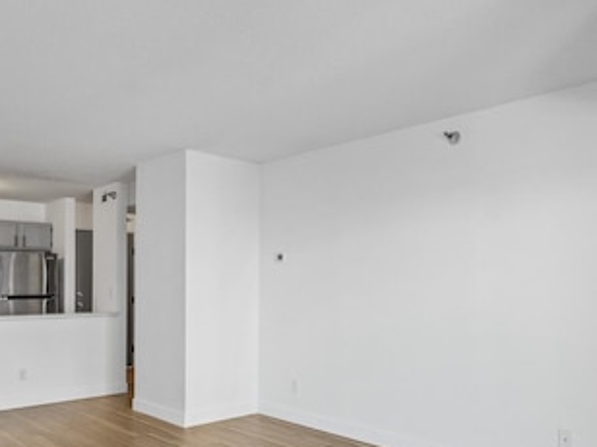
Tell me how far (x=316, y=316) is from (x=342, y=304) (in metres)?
0.31

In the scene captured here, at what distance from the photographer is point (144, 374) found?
5425mm

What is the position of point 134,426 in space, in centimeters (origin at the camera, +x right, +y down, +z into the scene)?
(-144, 179, 489)

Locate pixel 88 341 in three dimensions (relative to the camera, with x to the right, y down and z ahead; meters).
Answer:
(-2.30, 1.30, 6.14)

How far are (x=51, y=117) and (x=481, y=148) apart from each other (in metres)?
2.94

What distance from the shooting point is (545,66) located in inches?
129

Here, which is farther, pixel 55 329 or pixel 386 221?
pixel 55 329

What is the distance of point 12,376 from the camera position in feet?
18.2

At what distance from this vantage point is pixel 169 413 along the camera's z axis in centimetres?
507

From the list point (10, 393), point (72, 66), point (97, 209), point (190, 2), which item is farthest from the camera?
point (97, 209)

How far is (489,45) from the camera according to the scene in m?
2.97

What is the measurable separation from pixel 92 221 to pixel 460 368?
566 centimetres

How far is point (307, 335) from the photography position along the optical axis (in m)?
5.06

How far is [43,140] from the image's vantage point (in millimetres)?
4629

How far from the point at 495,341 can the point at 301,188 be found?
7.27ft

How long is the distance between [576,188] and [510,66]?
2.83 ft

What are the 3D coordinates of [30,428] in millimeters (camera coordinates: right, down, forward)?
(-2302, 1765, 4744)

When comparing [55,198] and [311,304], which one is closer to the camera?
[311,304]

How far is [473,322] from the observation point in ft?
12.9

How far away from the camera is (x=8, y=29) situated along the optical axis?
2.66 meters

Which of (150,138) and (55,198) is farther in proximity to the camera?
(55,198)

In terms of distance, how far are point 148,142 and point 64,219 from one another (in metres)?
3.50

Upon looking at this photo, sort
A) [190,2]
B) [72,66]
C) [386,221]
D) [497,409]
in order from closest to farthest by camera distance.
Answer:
[190,2] < [72,66] < [497,409] < [386,221]
